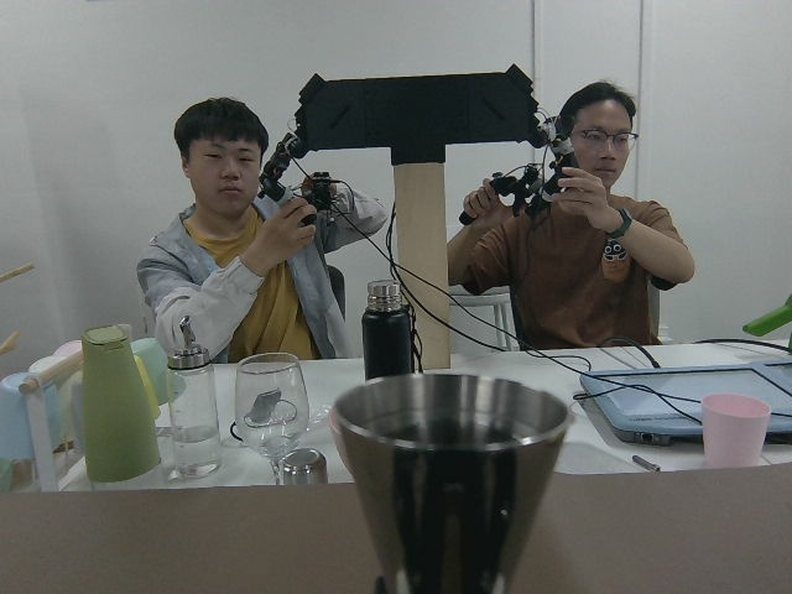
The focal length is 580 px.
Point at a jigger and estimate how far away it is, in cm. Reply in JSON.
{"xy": [452, 477], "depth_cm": 12.8}
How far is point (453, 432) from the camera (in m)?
0.17
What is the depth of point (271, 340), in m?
1.42
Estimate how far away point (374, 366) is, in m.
0.83
